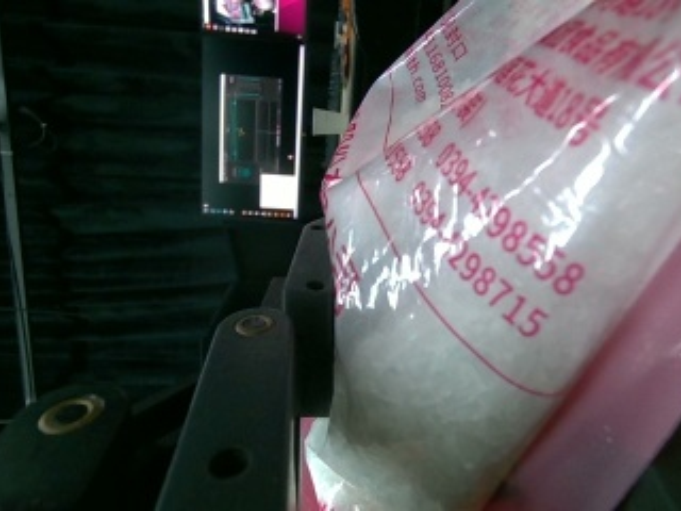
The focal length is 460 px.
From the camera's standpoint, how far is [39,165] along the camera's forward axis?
229.4cm

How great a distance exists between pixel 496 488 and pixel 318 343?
3.9 centimetres

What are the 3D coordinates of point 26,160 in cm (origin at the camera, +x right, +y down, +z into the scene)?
(-148.0, -44.9, 229.2)

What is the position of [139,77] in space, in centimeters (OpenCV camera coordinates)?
(-90.6, -80.7, 216.1)

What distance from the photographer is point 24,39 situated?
7.083ft

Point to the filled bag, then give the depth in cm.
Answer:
(518, 277), 6.1 cm

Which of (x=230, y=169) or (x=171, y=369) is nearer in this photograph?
(x=230, y=169)

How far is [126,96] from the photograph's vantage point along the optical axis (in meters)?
2.187

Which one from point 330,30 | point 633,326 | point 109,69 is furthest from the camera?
point 109,69

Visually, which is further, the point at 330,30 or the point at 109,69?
the point at 109,69

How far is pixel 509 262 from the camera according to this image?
0.061 meters

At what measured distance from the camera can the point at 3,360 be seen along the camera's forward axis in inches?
100.66

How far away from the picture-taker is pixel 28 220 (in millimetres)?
2360

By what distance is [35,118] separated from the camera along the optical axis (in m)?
2.242

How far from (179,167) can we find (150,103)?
0.310 meters

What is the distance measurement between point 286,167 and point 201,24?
0.667 meters

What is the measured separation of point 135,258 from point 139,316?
302 millimetres

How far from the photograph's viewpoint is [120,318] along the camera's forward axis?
2.447 metres
